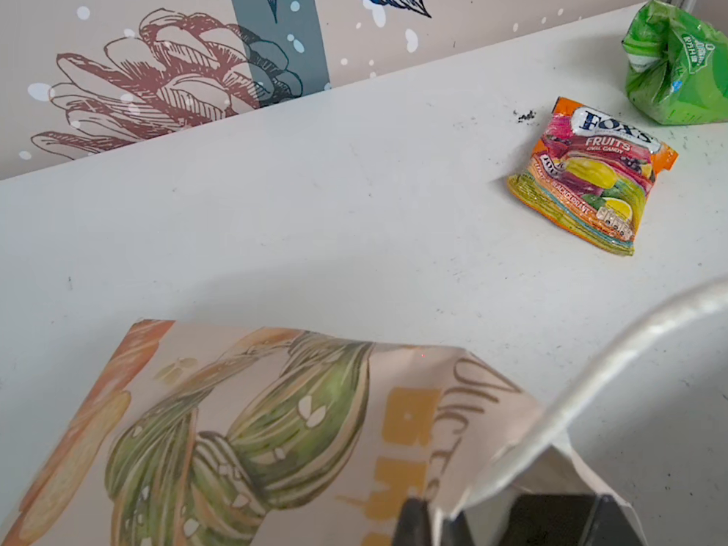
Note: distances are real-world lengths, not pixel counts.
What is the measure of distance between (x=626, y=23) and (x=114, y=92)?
0.657m

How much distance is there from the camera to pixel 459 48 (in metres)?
0.641

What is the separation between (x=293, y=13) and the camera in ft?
1.752

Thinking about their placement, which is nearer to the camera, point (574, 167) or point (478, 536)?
point (478, 536)

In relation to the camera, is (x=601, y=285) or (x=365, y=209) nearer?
(x=601, y=285)

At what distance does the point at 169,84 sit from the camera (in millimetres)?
538

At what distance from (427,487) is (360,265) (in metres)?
0.341

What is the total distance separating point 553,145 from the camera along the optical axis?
0.481 m

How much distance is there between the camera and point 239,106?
581 millimetres

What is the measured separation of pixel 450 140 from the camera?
53.1cm

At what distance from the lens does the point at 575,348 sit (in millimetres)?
388

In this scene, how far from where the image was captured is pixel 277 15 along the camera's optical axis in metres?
0.529

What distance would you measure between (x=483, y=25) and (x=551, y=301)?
1.304 feet

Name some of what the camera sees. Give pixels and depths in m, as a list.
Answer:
- green packet (688, 68): 0.446 m
- multicoloured packet (594, 175): 0.439 m

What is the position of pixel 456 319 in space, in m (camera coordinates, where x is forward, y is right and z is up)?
(0.410, 0.080, -0.035)

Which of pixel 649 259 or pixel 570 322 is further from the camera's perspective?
pixel 649 259

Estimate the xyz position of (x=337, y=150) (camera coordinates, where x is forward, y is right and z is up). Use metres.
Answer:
(0.530, -0.025, 0.124)

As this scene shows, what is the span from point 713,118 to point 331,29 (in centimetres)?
44.6
